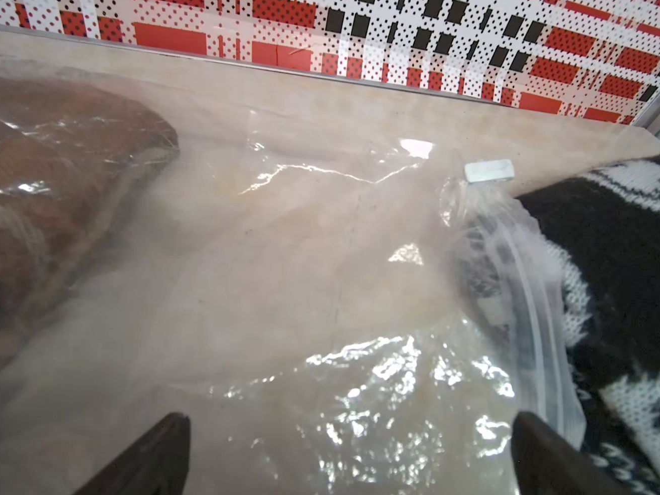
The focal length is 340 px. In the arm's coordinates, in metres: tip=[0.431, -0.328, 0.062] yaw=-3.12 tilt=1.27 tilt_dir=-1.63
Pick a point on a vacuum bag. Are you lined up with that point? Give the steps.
Vacuum bag: at (303, 265)
Where the gripper would land if lowered straight down: (314, 477)
Gap right in the image ≈ -0.013 m
Gap up in the image ≈ 0.096 m
Image right, in the arm's axes = (cos(yaw), sin(yaw)) = (cos(-3.12), sin(-3.12)) = (-1.000, -0.022)
Image up, in the arm's axes = (-sin(yaw), cos(yaw)) = (0.022, -1.000)
Move = gap right × image right + gap up × image up = -0.013 × (-1.000, -0.022) + 0.096 × (0.022, -1.000) = (0.015, -0.096) m
Goal = tip + move = (0.431, -0.328) + (0.015, -0.096) = (0.446, -0.424) m
Distance to move = √(0.015² + (-0.096)²) = 0.097 m
Lined up (within 0.02 m)? 0.097 ≥ 0.02, so no
